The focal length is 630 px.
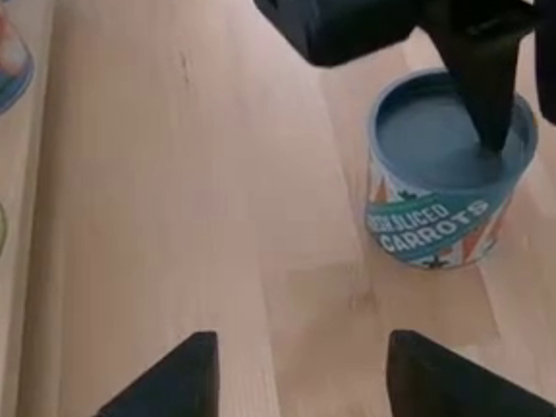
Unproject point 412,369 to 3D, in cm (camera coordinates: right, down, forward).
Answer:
(2.0, 2.4, 9.1)

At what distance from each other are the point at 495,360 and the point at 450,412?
7.55 inches

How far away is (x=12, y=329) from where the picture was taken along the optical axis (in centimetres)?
23.1

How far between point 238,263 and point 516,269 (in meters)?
0.125

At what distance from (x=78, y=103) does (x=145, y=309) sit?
0.145m

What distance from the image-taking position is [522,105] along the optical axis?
0.252m

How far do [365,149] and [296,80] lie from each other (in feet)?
0.211

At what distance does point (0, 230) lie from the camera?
0.252 metres

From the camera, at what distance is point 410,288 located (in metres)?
0.276

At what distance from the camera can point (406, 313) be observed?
10.61 inches

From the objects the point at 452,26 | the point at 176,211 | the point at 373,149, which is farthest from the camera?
the point at 176,211

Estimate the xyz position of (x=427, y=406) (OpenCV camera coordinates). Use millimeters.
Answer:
(21, 28, 86)

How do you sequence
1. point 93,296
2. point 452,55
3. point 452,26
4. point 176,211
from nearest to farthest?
point 452,26, point 452,55, point 93,296, point 176,211

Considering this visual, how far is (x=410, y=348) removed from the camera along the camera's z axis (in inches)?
3.74

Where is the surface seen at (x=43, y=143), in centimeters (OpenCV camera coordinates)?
(-13.1, -3.6, 34.6)

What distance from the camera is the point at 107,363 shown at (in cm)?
26.8

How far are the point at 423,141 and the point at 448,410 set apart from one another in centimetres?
19.0

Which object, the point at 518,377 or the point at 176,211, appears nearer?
the point at 518,377

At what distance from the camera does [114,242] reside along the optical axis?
11.97 inches

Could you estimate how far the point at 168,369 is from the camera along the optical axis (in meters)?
0.084

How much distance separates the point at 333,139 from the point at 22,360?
7.31 inches

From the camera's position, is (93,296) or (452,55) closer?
(452,55)

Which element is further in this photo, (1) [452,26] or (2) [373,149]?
(2) [373,149]
